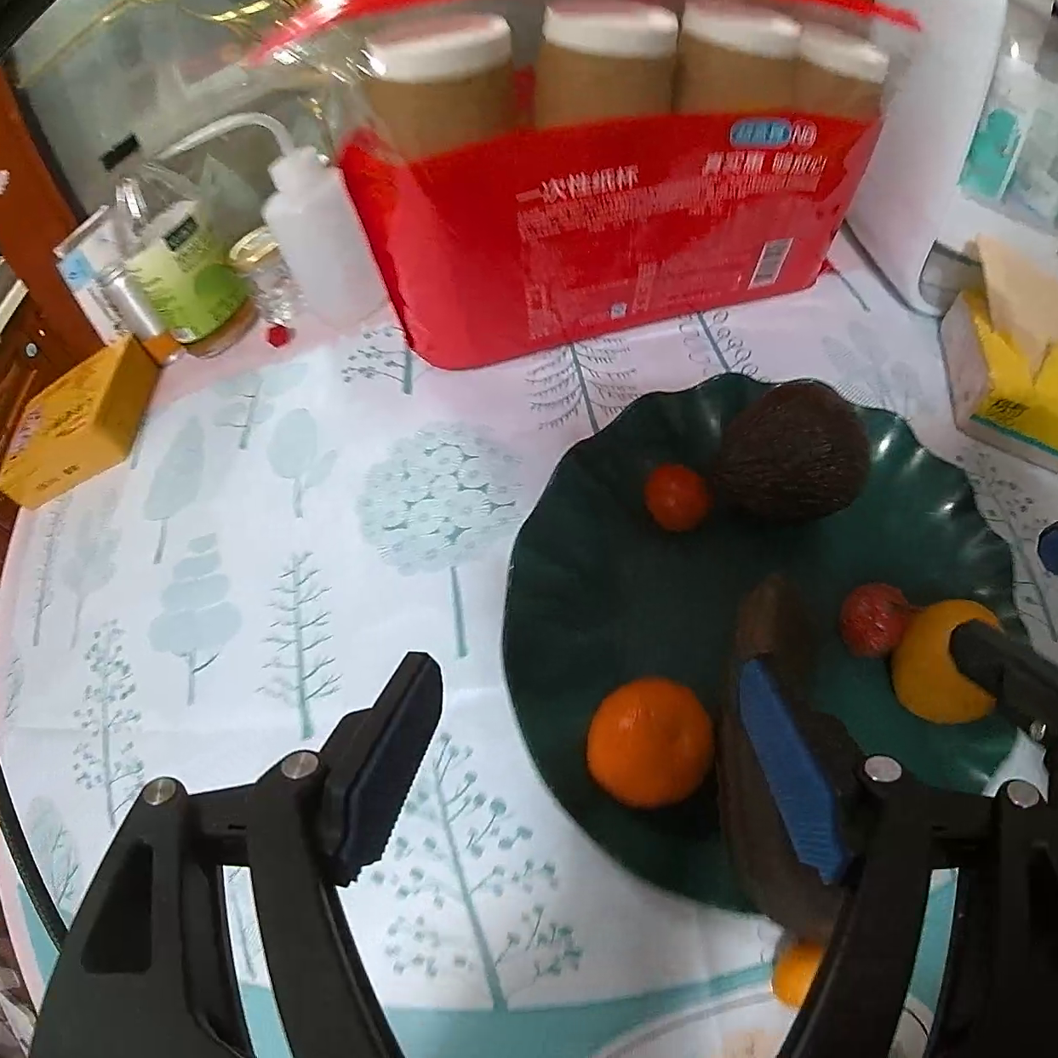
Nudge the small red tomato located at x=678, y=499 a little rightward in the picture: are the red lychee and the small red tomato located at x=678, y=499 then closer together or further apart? closer together
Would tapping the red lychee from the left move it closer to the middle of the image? no
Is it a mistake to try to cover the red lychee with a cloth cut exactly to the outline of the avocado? no
